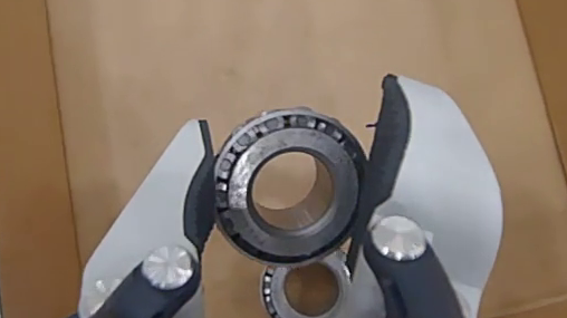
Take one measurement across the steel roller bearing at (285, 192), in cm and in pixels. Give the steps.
Real size ≈ 3.8 cm
Endpoints: (275, 263), (298, 108)
Size in the image = sqrt((298 - 275)^2 + (263 - 108)^2) = 157 px
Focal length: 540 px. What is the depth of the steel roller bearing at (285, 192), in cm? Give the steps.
Distance from the camera = focal length * real size / size in the image = 540 * 3.8 / 157 = 13.1 cm
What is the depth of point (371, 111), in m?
0.216
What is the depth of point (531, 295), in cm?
20.3
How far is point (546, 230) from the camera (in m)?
0.206
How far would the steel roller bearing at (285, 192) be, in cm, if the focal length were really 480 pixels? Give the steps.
Distance from the camera = focal length * real size / size in the image = 480 * 3.8 / 157 = 11.6 cm
